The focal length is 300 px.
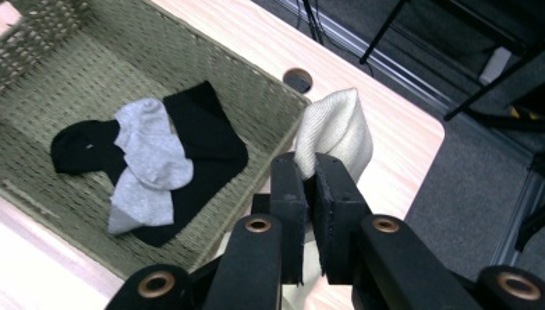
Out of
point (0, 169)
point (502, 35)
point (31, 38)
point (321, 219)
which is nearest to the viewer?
point (321, 219)

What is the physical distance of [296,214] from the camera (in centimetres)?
7.9

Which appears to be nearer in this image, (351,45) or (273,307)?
(273,307)

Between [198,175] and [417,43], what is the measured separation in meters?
1.264

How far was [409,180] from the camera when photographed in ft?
1.507

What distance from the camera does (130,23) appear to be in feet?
1.439

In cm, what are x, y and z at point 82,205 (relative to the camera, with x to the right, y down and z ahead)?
(-24.6, 6.6, 39.4)

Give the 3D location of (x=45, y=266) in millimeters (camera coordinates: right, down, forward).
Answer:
(-282, 138, 376)

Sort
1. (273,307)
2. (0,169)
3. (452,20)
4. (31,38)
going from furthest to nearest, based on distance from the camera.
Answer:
(452,20) → (31,38) → (0,169) → (273,307)

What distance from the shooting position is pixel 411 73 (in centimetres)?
126.2

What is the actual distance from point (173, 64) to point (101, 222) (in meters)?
0.248

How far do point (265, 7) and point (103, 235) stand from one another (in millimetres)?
1164

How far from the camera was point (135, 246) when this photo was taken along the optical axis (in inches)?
15.17

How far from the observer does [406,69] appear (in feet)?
4.153

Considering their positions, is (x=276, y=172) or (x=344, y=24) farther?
(x=344, y=24)

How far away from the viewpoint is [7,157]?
404 millimetres

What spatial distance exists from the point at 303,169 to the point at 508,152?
1.429 meters

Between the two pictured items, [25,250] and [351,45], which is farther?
[351,45]

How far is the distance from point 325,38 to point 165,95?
99.2 cm

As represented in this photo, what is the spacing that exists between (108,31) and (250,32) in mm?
222

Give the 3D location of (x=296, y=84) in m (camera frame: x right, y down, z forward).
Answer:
(0.038, -0.113, 0.491)

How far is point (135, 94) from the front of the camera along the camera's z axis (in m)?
0.451

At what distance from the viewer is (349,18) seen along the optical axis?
1319 millimetres
